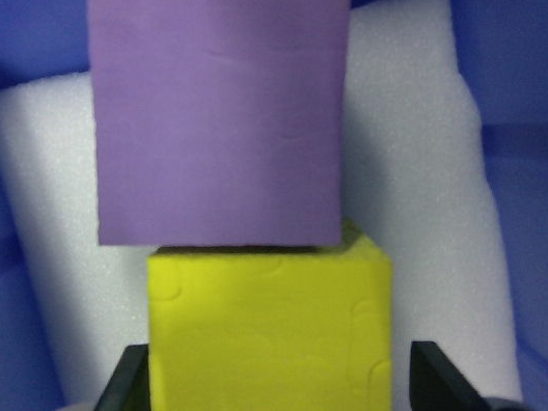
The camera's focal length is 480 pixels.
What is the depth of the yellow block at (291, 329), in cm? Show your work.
Real span ≈ 5.9 cm
Edge pixels: (149, 329), (390, 329)
Apparent span = 390 − 149 = 241 px
Distance = focal length × real span / apparent span = 480 × 5.9 / 241 = 11.8 cm
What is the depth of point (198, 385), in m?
0.119
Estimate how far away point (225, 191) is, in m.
0.114
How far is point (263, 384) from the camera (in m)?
0.119
